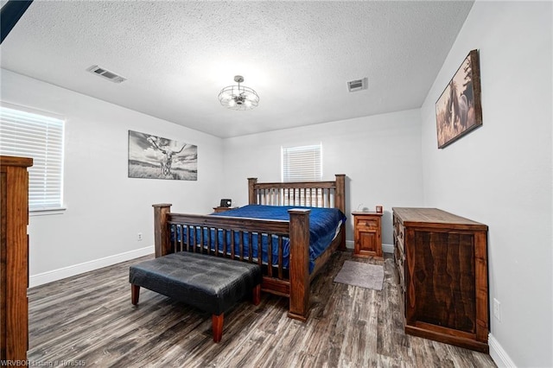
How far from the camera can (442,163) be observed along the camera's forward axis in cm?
246

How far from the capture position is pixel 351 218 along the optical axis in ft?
13.6

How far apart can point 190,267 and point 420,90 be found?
12.1ft

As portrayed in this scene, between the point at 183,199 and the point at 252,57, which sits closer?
the point at 252,57

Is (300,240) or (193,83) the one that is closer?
(300,240)

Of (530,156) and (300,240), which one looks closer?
(530,156)

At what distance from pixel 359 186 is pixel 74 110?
15.5ft

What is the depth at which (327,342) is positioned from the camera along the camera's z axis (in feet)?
5.28

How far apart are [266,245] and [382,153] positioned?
297cm

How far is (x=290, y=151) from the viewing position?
483 cm

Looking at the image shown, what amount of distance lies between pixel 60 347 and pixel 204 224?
1398 mm

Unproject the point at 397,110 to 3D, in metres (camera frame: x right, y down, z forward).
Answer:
(2.14, -1.31, 3.74)

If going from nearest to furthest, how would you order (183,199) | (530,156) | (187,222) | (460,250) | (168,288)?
(530,156) → (460,250) → (168,288) → (187,222) → (183,199)

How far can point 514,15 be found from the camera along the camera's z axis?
45.6 inches

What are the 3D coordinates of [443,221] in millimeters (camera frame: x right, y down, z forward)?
(1285, 289, 1620)

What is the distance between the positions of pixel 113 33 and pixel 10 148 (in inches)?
77.6

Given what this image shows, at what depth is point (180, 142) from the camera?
14.7 ft

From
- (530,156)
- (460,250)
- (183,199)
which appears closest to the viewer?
(530,156)

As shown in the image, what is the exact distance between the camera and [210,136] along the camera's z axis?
5.30 metres

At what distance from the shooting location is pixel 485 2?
1441 mm

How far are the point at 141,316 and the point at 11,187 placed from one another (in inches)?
68.2

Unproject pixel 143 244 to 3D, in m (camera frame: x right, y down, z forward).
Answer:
(-2.37, 1.09, 3.77)

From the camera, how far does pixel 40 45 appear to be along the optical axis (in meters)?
2.00
